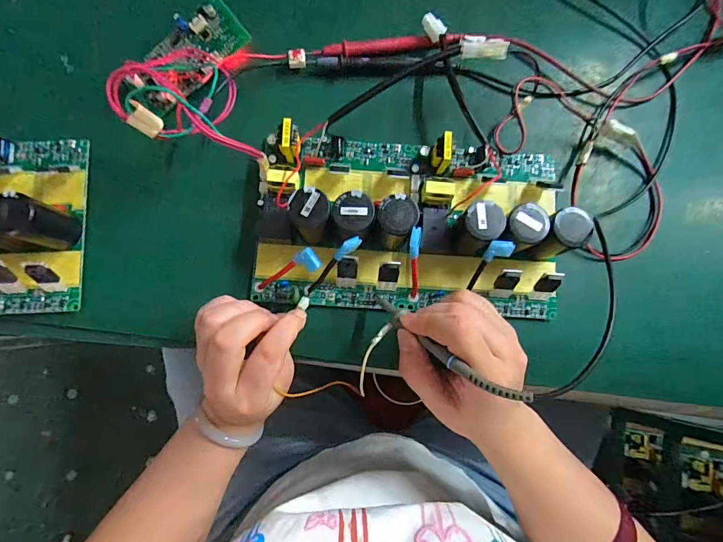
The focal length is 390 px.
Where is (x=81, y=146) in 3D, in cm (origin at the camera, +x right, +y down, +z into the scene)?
(-22.9, -10.1, 32.2)

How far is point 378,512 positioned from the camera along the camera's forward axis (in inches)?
11.09

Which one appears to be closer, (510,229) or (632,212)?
(510,229)

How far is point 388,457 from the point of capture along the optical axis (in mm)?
408

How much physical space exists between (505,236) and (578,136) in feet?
0.49

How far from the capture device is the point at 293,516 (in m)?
0.27

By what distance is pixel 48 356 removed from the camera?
2.776 ft

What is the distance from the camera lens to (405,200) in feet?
0.90

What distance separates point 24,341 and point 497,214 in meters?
1.02

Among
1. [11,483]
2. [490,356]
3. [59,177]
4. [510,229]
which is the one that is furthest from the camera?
[11,483]

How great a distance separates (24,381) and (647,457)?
128.8 cm

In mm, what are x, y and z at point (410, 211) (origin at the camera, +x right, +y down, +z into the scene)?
(34, -41, 273)

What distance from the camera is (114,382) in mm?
851

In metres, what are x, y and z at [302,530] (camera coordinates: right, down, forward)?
(-0.039, 0.170, 0.258)

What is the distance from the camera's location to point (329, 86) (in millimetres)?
339

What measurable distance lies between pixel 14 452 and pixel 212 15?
0.99 metres

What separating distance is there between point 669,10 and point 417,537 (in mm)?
493

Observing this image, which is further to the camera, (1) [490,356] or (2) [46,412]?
(2) [46,412]

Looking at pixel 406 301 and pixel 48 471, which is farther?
pixel 48 471

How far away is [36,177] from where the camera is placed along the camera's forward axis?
314 millimetres

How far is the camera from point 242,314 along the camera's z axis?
26.2cm

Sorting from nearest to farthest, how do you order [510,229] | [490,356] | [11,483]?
[490,356] → [510,229] → [11,483]

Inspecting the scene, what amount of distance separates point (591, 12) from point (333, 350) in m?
0.41
